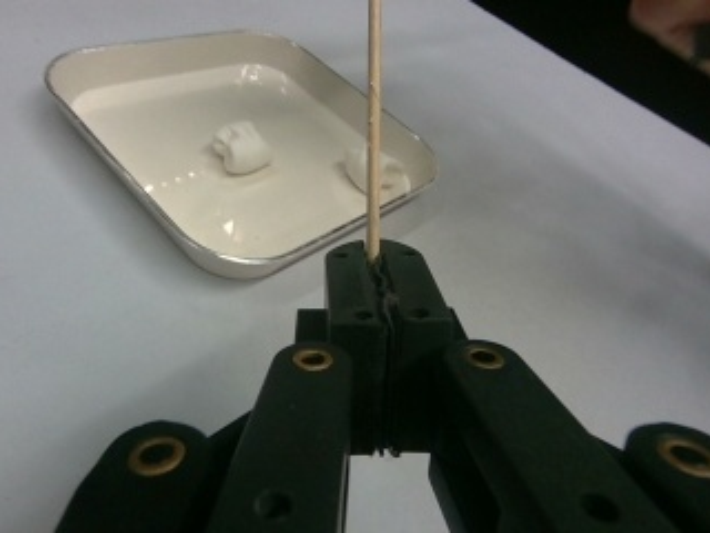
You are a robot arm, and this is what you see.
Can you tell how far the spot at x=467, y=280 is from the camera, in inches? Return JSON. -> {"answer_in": 9.1}
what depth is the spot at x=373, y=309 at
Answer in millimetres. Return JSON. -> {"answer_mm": 82}
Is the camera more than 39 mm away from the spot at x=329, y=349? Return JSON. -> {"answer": true}
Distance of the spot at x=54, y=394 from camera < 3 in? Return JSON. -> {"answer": false}
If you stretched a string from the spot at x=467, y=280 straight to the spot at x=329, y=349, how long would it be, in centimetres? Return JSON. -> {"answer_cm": 16.8}
